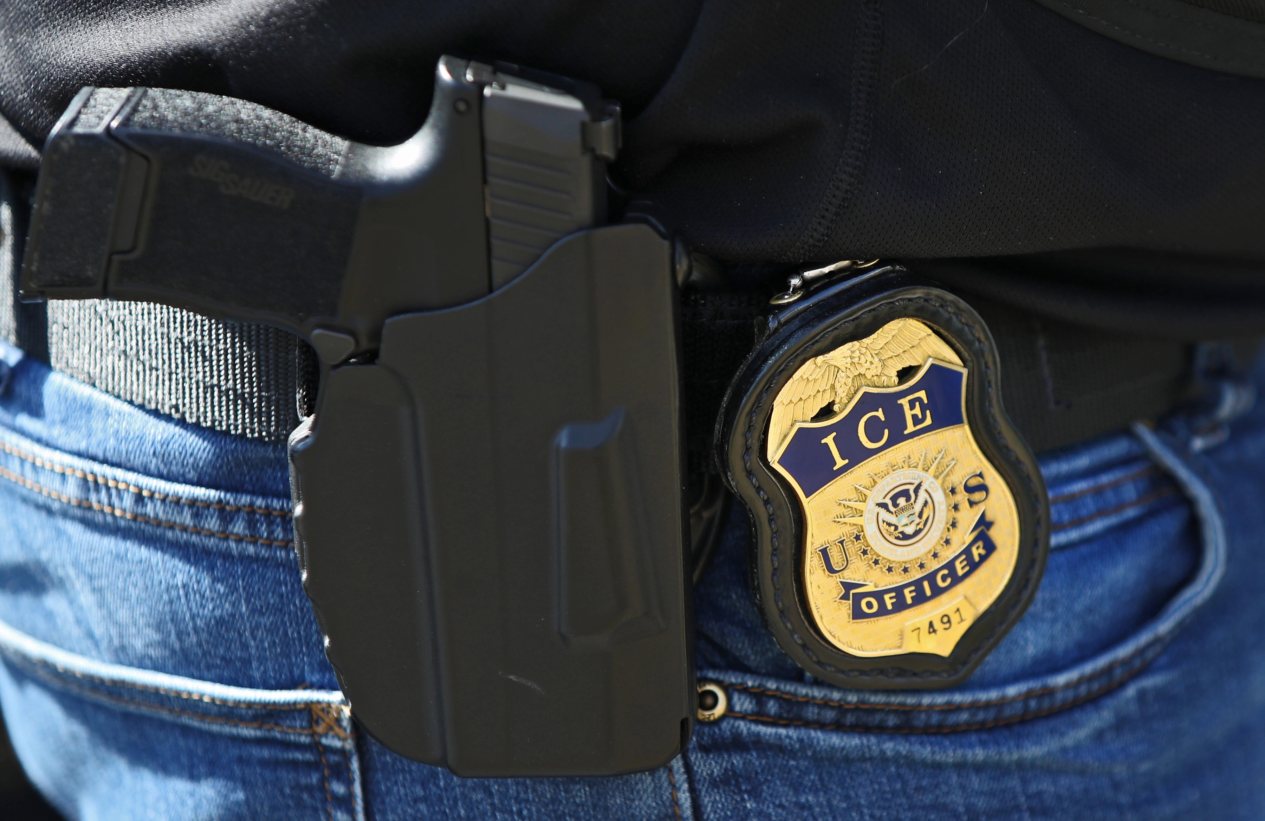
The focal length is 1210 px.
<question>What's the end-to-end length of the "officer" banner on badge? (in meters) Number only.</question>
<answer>0.033</answer>
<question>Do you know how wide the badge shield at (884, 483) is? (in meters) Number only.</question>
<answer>0.057</answer>
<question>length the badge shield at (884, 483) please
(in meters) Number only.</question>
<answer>0.081</answer>
